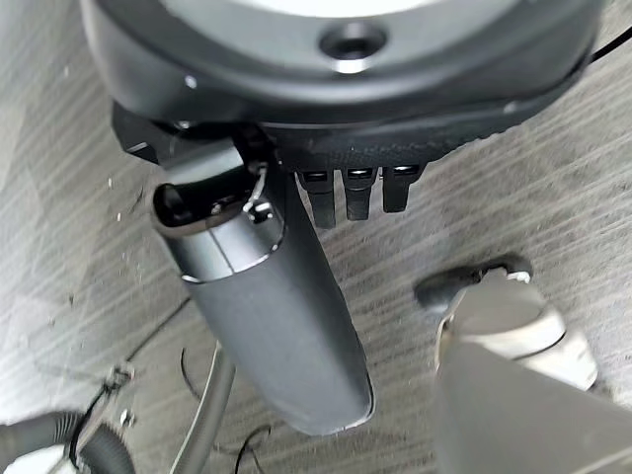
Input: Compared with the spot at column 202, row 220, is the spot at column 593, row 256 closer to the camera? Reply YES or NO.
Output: NO.
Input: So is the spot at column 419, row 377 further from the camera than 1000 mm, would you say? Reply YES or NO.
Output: NO.
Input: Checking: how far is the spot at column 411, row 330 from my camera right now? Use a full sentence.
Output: In this image, the depth of the spot at column 411, row 330 is roughly 575 mm.
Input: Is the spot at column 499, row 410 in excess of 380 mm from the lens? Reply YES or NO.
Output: NO.
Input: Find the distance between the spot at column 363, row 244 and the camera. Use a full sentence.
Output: From the lens, the spot at column 363, row 244 is about 597 mm away.
